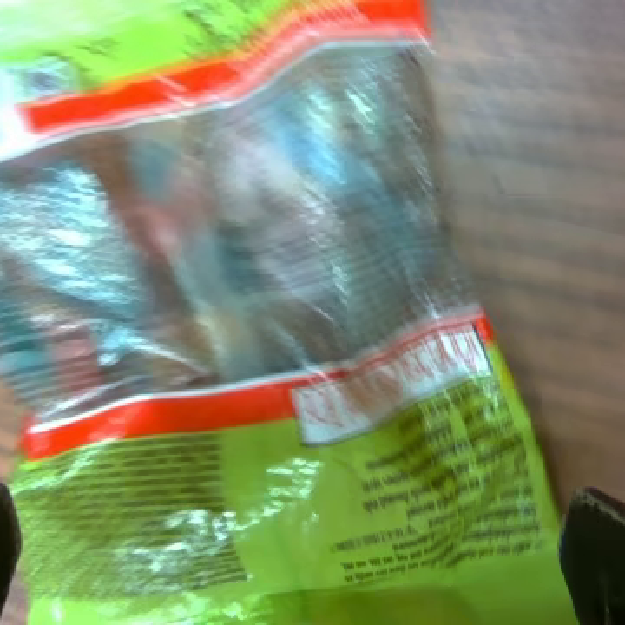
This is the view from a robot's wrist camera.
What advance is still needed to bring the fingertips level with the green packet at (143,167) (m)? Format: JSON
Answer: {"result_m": 0.072}
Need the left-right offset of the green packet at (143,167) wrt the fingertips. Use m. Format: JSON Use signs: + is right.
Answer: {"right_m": -0.037}
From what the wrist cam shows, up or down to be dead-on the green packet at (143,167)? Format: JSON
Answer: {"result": "up"}
